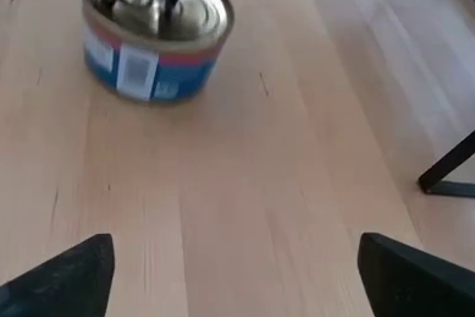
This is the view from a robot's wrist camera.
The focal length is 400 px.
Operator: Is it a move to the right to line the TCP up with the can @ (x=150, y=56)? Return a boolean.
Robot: False
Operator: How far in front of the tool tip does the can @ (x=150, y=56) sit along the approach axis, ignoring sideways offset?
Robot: 4.9 in
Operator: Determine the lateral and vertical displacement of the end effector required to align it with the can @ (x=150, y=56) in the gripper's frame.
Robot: 1.4 in to the left, 1.9 in up
